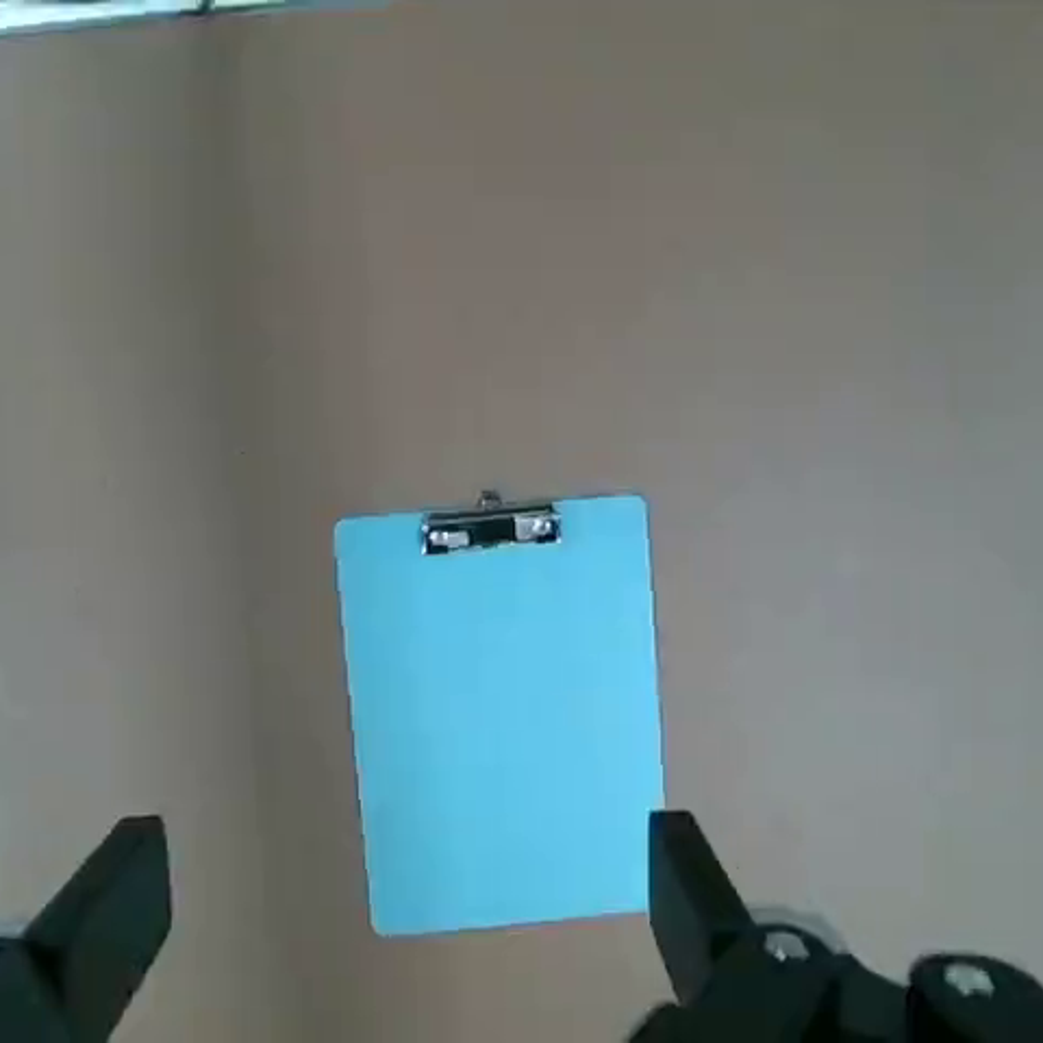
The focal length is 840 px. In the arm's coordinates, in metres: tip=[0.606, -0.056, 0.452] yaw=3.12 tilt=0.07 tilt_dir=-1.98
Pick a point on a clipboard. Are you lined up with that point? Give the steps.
Clipboard: pixel (498, 624)
Going straight down, the gripper lands at: (434, 573)
Gap right in the picture ≈ 0.046 m
Gap up in the picture ≈ -0.038 m
Picture right, in the arm's axes = (cos(yaw), sin(yaw)) = (cos(3.12), sin(3.12)) = (-1.000, 0.022)
Picture up, in the arm's axes = (-sin(yaw), cos(yaw)) = (-0.022, -1.000)
Move = gap right × picture right + gap up × picture up = 0.046 × (-1.000, 0.022) + (-0.038) × (-0.022, -1.000) = (-0.045, 0.039) m
New position = tip + move = (0.606, -0.056) + (-0.045, 0.039) = (0.561, -0.017) m
Length of the move = √((-0.045)² + 0.039²) = 0.060 m
Lined up (within 0.02 m)? 0.060 ≥ 0.02, so no
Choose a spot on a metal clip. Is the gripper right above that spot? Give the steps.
Metal clip: pixel (494, 522)
Going straight down, the gripper lands at: (434, 573)
Gap right in the picture ≈ 0.043 m
Gap up in the picture ≈ 0.035 m
Picture right, in the arm's axes = (cos(yaw), sin(yaw)) = (cos(3.12), sin(3.12)) = (-1.000, 0.022)
Picture up, in the arm's axes = (-sin(yaw), cos(yaw)) = (-0.022, -1.000)
Move = gap right × picture right + gap up × picture up = 0.043 × (-1.000, 0.022) + 0.035 × (-0.022, -1.000) = (-0.044, -0.034) m
New position = tip + move = (0.606, -0.056) + (-0.044, -0.034) = (0.562, -0.090) m
Length of the move = √((-0.044)² + (-0.034)²) = 0.056 m
Lined up (within 0.02 m)? 0.056 ≥ 0.02, so no
